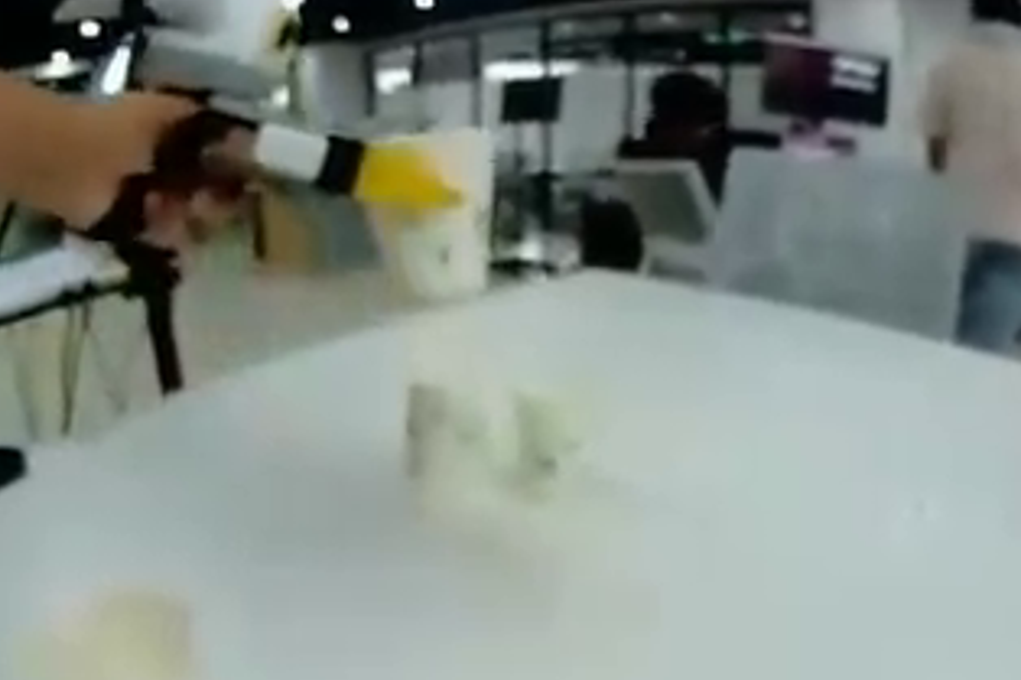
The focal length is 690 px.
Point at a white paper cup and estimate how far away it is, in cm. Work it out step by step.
Pixel: (437, 252)
Opposite edges: (372, 216), (489, 216)
Size in pixels = 489 − 372 = 117 px
Real size ≈ 5.9 cm
Depth = focal length × real size ÷ size in pixels = 690 × 5.9 ÷ 117 = 34.8 cm
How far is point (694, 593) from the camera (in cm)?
38.9
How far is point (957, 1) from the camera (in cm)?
328.8
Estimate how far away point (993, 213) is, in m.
1.622
